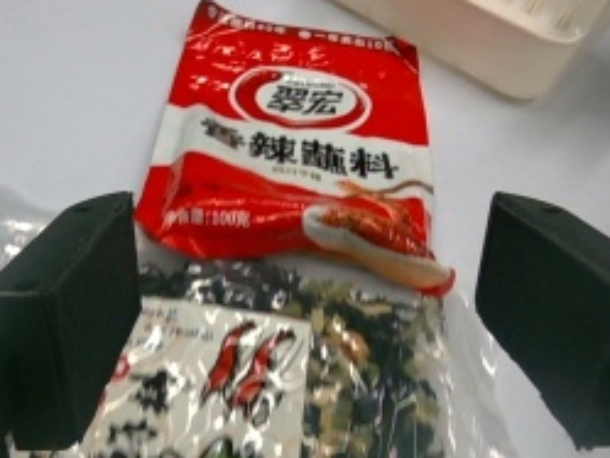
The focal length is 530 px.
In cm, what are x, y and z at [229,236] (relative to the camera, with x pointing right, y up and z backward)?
(-3.3, -0.3, -22.8)

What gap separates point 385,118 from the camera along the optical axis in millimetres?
330

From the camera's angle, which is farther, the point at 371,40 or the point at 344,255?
the point at 371,40

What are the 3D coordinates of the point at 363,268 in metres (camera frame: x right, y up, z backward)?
(0.027, -0.018, -0.248)

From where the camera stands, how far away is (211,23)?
35.7cm

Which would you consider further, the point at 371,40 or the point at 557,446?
the point at 371,40

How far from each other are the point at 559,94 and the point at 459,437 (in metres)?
0.280

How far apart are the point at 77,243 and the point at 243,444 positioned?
0.383 ft

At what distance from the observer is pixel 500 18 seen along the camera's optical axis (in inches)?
13.11

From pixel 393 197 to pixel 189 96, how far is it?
0.136 m

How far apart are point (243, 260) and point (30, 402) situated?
161mm

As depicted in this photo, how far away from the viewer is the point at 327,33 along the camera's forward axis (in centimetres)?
37.5

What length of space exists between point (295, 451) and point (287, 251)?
0.092 meters

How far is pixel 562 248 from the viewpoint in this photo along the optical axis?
0.087 metres

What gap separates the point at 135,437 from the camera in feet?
0.564

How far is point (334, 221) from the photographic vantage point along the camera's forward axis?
23.3 cm

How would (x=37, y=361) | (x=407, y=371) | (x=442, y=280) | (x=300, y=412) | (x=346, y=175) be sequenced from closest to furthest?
(x=37, y=361)
(x=300, y=412)
(x=407, y=371)
(x=442, y=280)
(x=346, y=175)

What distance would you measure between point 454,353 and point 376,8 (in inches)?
10.37

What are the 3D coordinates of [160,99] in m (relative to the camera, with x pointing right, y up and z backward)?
(-0.087, 0.077, -0.316)

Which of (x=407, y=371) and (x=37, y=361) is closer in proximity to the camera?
(x=37, y=361)

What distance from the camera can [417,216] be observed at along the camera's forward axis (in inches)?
10.30

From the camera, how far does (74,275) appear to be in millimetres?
77

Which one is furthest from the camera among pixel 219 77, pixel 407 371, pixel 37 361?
pixel 219 77
